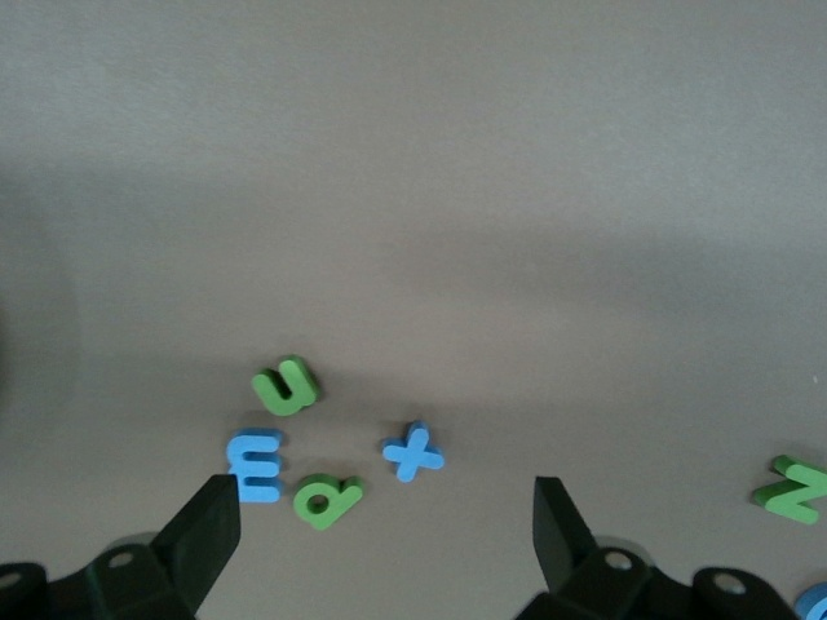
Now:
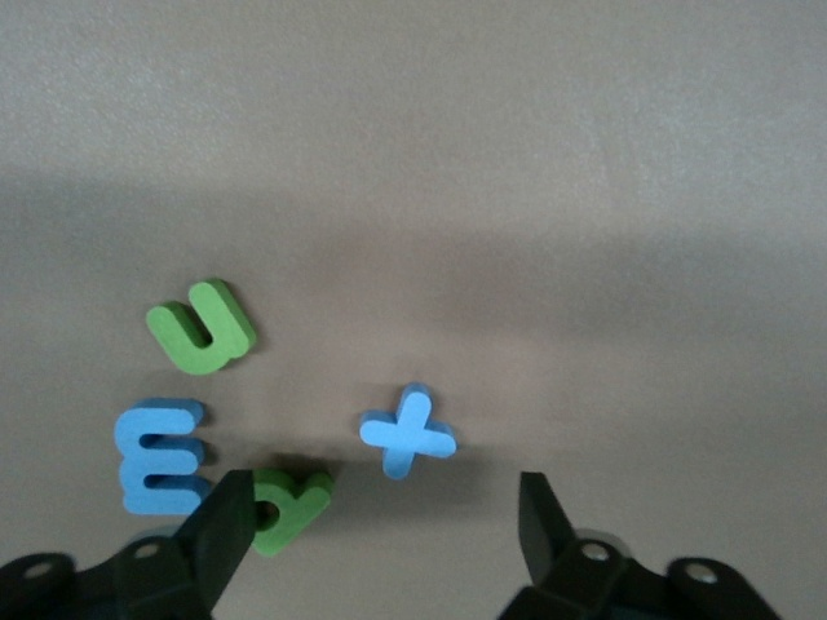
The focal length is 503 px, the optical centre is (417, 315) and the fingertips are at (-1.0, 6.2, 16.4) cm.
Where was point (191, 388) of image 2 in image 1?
[276, 422]
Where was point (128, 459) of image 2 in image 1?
[234, 466]
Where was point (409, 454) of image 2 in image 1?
[413, 467]
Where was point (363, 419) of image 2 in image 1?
[384, 444]
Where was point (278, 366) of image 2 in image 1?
[331, 409]
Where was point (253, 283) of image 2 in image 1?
[318, 357]
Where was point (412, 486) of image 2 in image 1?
[417, 486]
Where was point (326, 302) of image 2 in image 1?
[363, 370]
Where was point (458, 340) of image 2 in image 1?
[447, 394]
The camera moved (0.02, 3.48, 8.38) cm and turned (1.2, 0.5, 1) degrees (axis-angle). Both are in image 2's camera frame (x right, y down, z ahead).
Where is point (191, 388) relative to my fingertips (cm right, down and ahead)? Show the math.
In image 1: (276, 422)
Lens distortion: small
Without the rotation = (276, 422) rotated by (-1.2, -0.5, -1) degrees = (273, 436)
Parallax in x = 273 - 191 = 82 px
Pixels from centre = 273 - 417 = -144 px
Depth = (focal length * move right - pixels from centre * move ahead) / parallax = (503 * 0.02 - (-144) * 8.38) / 82 = (10.06 - (-1206.72)) / 82 = 1216.78 / 82 = 14.8 cm
Right of the camera = (x - centre x) * depth / focal length = (191 - 417) * 14.8 / 503 = -6.6 cm
Down from the camera = (y - centre y) * depth / focal length = (388 - 315) * 14.8 / 503 = 2.1 cm
From the fingertips = (right, down, depth) - fingertips = (-6.6, 2.1, 14.8) - (-1.0, 6.2, 16.4) = (-5.6, -4.1, -1.6) cm
Between the fingers? no
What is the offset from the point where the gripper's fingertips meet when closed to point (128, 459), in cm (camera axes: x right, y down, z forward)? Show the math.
In image 1: (234, 466)
Lens distortion: small
Without the rotation = (234, 466) rotated by (-1.2, -0.5, -1) degrees = (231, 481)
Parallax in x = 231 - 128 = 103 px
Pixels from centre = 231 - 417 = -186 px
Depth = (focal length * move right - pixels from centre * move ahead) / parallax = (503 * 0.02 - (-186) * 8.38) / 103 = (10.06 - (-1558.68)) / 103 = 1568.74 / 103 = 15.2 cm
Right of the camera = (x - centre x) * depth / focal length = (128 - 417) * 15.2 / 503 = -8.7 cm
Down from the camera = (y - centre y) * depth / focal length = (459 - 315) * 15.2 / 503 = 4.4 cm
From the fingertips = (right, down, depth) - fingertips = (-8.7, 4.4, 15.2) - (-1.0, 6.2, 16.4) = (-7.7, -1.8, -1.2) cm
Between the fingers? no
